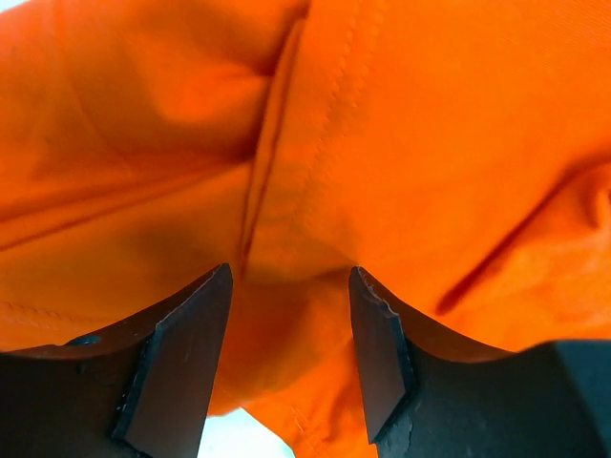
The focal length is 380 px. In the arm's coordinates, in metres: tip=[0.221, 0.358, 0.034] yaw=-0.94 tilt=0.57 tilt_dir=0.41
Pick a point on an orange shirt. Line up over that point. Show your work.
Orange shirt: pixel (421, 142)
Where the gripper would land: (289, 276)
Offset right in the picture: about 0.040 m
Offset up in the picture: about 0.054 m
Picture right, in the arm's axes = (cos(yaw), sin(yaw)) = (cos(-0.94), sin(-0.94)) = (0.590, -0.808)
Picture up, in the arm's axes = (-sin(yaw), cos(yaw)) = (0.808, 0.590)
Move = offset right * picture right + offset up * picture up = 0.040 * (0.590, -0.808) + 0.054 * (0.808, 0.590) = (0.067, 0.000) m
Goal = tip + move = (0.221, 0.358) + (0.067, 0.000) = (0.288, 0.358) m
Distance to move = sqrt(0.067^2 + 0.000^2) = 0.067 m
Lined up before moving (within 0.02 m)? 0.067 >= 0.02, so no
